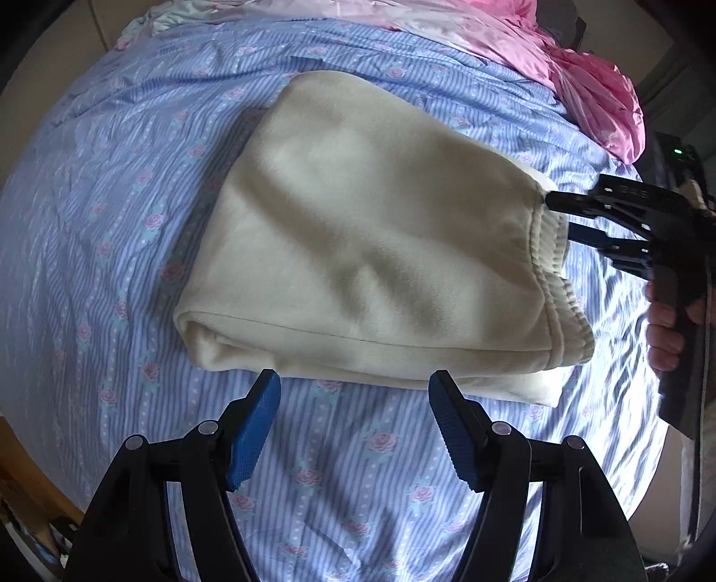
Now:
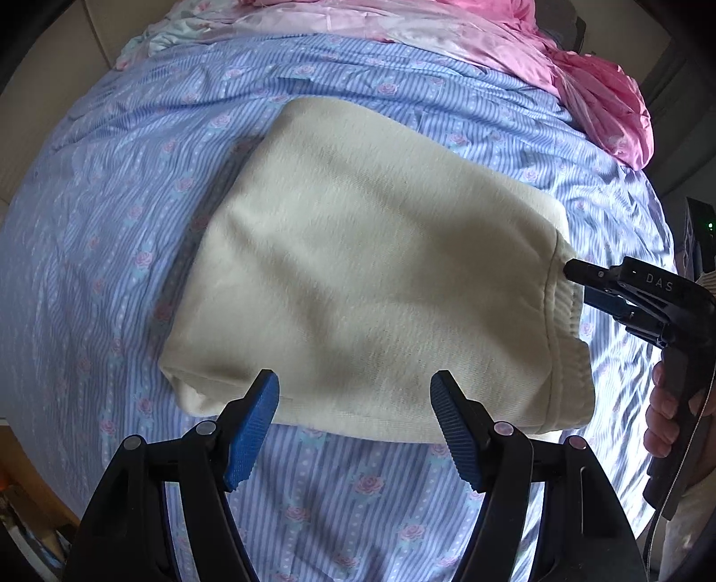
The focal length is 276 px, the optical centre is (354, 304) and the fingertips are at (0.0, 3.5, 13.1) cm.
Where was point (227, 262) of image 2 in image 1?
[243, 220]
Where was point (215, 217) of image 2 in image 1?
[230, 179]
